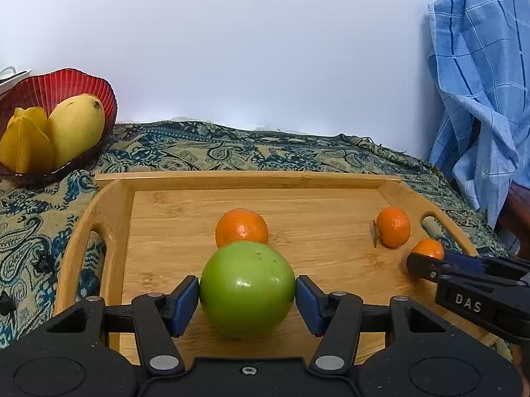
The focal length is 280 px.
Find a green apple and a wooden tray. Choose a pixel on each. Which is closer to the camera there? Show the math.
Green apple: at (246, 284), depth ≈ 13.2 cm
Wooden tray: at (154, 220), depth ≈ 25.1 cm
Depths: 13.2 < 25.1
Closer to the camera: green apple
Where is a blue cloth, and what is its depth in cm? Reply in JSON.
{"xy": [473, 82], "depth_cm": 47.1}
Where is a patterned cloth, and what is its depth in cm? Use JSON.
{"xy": [15, 227], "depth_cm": 22.7}
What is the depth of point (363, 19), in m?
0.468
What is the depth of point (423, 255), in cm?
20.6
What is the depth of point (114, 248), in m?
0.208
